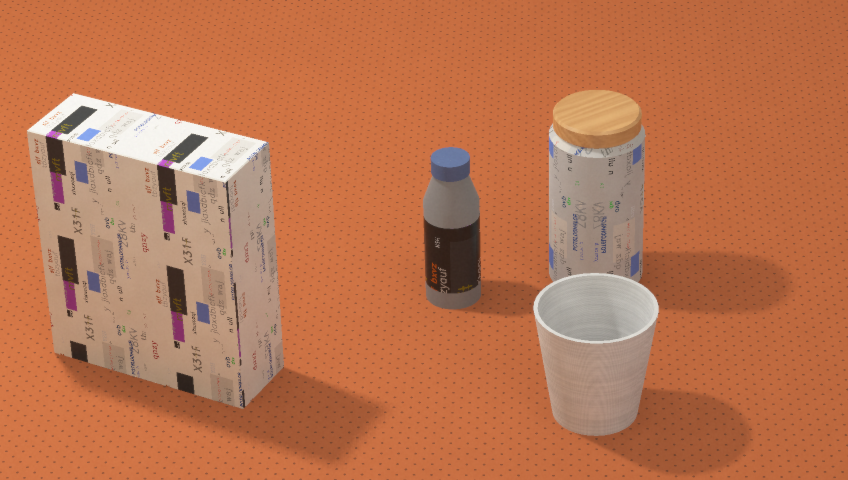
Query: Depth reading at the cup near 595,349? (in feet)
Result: Approximately 6.2 ft.
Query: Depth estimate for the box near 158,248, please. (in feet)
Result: Its depth is about 6.3 ft.
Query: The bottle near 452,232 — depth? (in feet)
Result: About 6.7 ft from the camera.
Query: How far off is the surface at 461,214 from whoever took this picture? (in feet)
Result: Estimated at 6.7 ft.
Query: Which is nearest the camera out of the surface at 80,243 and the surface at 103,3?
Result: That's the surface at 80,243.
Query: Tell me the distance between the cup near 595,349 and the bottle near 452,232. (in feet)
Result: Estimated: 0.7 ft.
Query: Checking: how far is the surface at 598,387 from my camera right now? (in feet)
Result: Estimated at 6.2 ft.
